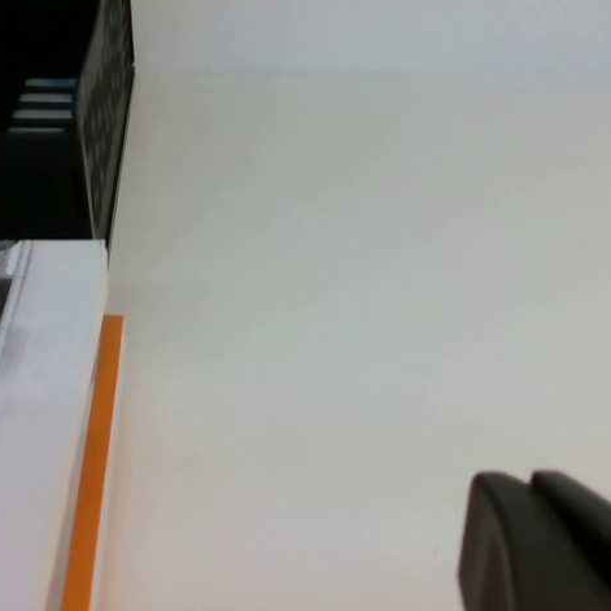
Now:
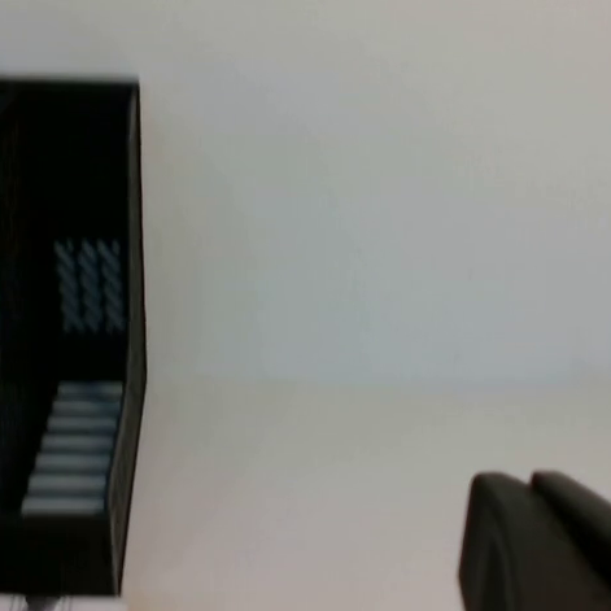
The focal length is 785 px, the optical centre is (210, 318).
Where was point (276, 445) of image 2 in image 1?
[276, 94]
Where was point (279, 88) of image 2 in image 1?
out of view
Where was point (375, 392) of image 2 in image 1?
[398, 45]
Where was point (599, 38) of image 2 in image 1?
out of view
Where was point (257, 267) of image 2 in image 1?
out of view
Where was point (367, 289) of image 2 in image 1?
out of view
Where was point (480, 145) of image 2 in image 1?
out of view
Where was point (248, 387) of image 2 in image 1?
[241, 43]
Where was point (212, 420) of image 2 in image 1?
[196, 74]
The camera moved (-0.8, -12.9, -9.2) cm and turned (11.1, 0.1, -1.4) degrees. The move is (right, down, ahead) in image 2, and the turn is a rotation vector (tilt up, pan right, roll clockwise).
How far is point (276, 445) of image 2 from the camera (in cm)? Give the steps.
Match in image 1: (276, 94)
Lens distortion: small
Corrected for the turn = (276, 94) rotated by (-11.1, -0.1, 1.4) degrees = (276, 253)
Disparity in y = 253 - 445 = -192 px
Pixels from centre = 253 - 318 = -65 px
Depth = (focal length × move down - pixels from centre × move ahead) / disparity = (785 × (-12.9) - (-65) × (-9.2)) / (-192) = (-10126.5 - 598) / (-192) = -10724.5 / (-192) = 55.9 cm
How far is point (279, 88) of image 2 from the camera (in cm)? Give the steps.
Match in image 1: out of view, so can't triangulate
Depth ≈ 56.4 cm
